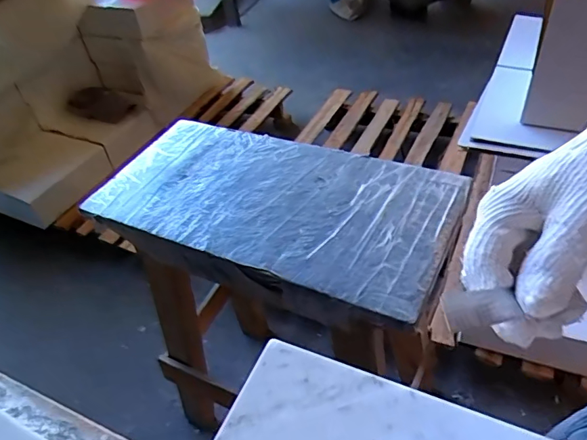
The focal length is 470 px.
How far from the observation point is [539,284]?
239 mm

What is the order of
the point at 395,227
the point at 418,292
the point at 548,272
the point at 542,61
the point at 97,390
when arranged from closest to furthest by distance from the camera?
1. the point at 548,272
2. the point at 418,292
3. the point at 395,227
4. the point at 542,61
5. the point at 97,390

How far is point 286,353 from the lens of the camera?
274 mm

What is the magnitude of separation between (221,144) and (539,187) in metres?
0.582

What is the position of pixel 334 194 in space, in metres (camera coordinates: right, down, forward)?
(0.055, -0.035, 0.639)

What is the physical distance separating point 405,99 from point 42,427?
1.687 m

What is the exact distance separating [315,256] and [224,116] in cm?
137.7

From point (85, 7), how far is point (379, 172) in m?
1.569

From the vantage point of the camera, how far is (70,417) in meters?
0.288

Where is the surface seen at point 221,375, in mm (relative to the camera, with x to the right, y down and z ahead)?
(-187, 399, 1207)

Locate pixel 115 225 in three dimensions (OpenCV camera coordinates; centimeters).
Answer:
(-25.9, 0.7, 67.5)

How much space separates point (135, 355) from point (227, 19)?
205.3 cm

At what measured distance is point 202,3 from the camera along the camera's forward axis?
2.410 m

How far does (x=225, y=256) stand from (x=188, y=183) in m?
0.174

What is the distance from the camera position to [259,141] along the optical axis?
76.0 centimetres

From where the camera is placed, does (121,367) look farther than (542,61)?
Yes

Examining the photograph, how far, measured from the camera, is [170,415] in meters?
1.132

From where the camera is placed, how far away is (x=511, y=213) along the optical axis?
0.260m

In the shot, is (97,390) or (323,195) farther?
(97,390)

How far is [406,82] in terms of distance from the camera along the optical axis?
1924 mm

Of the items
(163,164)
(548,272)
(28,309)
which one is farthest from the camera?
(28,309)

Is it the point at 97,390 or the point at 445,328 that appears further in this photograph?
the point at 97,390

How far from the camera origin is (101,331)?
4.099 ft
